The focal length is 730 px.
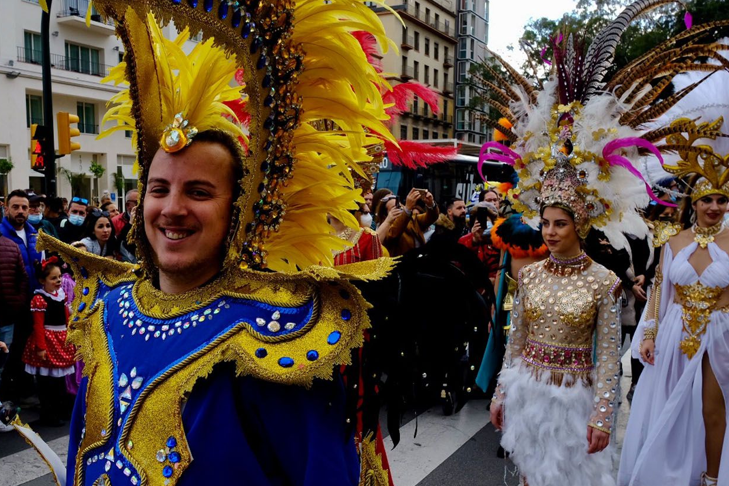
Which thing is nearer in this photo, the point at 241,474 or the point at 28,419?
the point at 241,474

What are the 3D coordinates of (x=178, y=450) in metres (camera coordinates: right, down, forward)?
(-0.42, 0.47, 1.59)

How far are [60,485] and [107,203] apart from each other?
12.4 m

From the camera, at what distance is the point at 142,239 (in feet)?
6.46

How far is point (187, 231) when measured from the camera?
1.74 m

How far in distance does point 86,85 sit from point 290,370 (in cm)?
3548

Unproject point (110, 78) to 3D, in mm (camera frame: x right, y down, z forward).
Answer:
(-785, -506, 2202)

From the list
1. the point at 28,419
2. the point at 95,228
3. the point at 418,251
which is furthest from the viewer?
the point at 95,228

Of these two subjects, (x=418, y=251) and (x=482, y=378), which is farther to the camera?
(x=482, y=378)

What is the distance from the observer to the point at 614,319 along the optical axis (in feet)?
12.8

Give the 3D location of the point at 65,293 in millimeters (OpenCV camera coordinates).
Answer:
(-3123, 527, 7315)

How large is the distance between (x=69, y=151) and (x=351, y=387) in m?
13.6

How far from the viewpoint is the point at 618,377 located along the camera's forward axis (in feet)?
12.6

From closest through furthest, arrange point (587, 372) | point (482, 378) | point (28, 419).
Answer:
point (587, 372) → point (482, 378) → point (28, 419)

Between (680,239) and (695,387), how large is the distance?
1.05 m

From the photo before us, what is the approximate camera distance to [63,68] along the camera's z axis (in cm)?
3266

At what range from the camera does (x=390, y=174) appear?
75.5 feet

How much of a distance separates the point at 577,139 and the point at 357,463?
3.04m

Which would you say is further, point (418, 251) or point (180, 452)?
point (418, 251)

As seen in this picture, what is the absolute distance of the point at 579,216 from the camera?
13.3 ft

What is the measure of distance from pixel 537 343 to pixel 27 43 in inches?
1279

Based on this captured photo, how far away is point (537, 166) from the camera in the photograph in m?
4.33

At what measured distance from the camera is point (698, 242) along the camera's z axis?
5.26 meters
